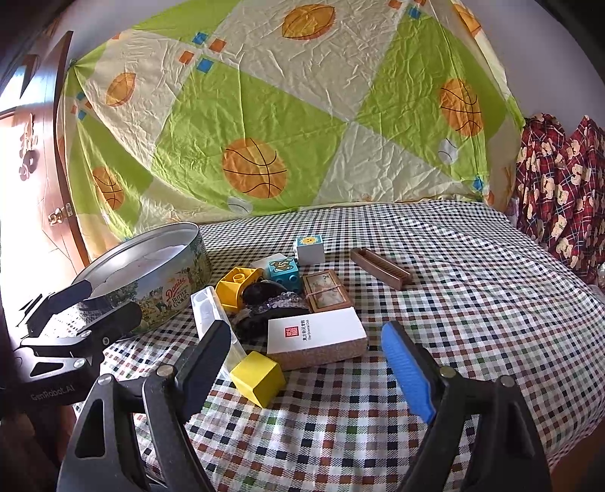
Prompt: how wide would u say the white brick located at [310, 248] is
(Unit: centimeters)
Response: About 4.2 centimeters.

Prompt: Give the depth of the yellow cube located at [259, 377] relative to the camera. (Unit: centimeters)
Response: Maybe 14.1 centimeters.

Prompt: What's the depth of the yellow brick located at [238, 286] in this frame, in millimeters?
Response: That's 230 millimeters.

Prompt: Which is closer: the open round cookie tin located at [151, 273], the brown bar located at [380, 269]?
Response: The open round cookie tin, it seems.

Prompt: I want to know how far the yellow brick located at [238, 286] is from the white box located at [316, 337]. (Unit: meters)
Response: Approximately 0.101 meters.

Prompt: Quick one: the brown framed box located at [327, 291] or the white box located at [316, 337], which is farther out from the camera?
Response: That's the brown framed box.

